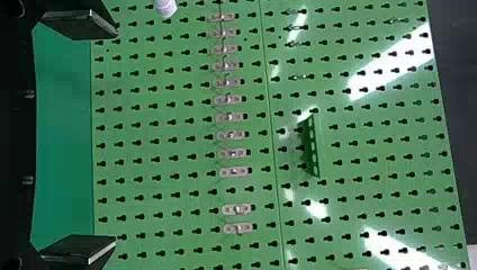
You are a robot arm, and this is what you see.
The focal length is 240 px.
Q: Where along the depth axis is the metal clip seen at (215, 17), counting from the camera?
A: 27.9 inches
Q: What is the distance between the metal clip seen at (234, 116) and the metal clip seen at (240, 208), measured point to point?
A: 9.9 inches
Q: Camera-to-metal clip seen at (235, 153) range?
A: 26.0 inches
